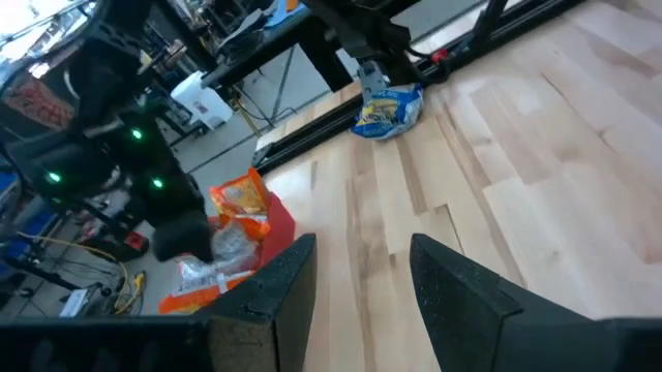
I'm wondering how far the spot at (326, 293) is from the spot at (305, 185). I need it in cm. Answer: 24.5
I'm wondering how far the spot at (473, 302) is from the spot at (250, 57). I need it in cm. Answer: 106.5
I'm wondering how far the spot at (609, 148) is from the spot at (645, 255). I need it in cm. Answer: 12.8
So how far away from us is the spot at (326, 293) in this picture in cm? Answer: 44.2
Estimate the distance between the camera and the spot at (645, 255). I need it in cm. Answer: 27.6
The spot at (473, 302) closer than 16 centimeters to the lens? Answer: yes
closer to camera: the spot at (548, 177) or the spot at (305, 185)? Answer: spot at (548, 177)
